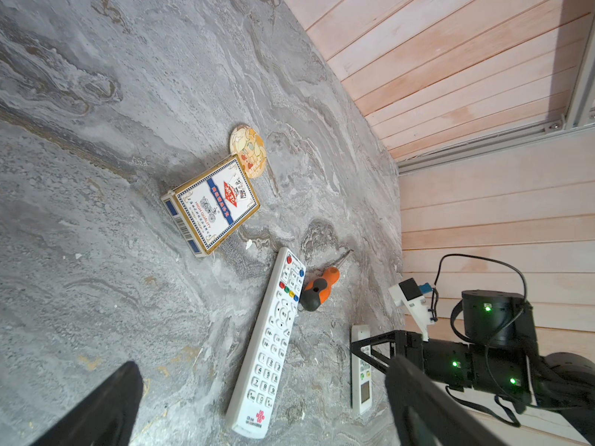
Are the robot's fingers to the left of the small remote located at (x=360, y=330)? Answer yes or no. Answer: yes
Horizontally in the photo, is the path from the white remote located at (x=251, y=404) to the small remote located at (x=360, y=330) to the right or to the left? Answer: right
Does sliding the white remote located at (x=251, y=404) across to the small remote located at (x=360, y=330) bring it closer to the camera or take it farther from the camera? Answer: farther
